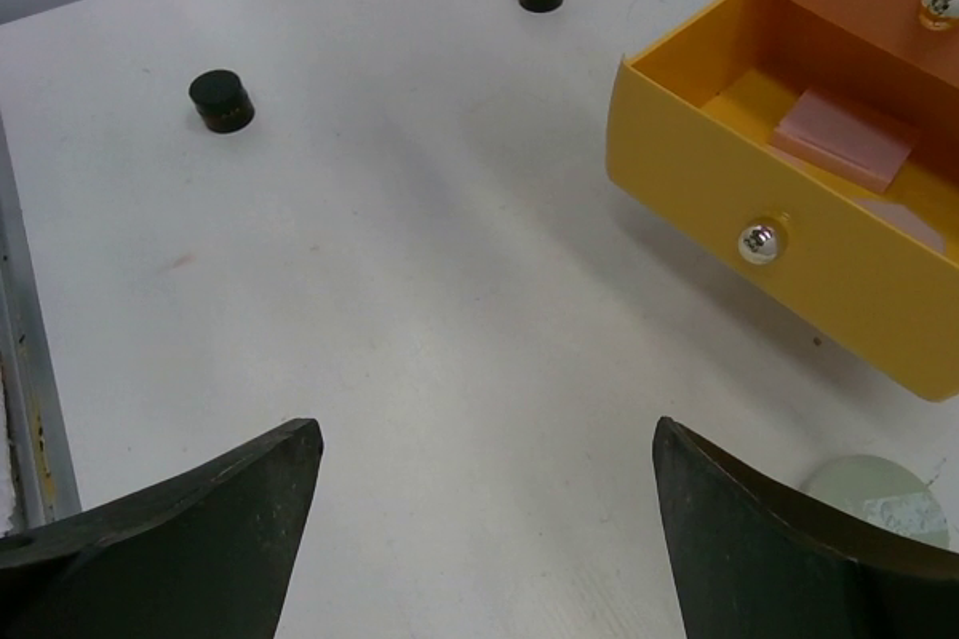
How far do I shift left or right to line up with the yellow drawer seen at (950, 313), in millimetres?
right 191 mm

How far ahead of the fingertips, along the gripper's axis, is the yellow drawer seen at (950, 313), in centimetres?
10.2 cm

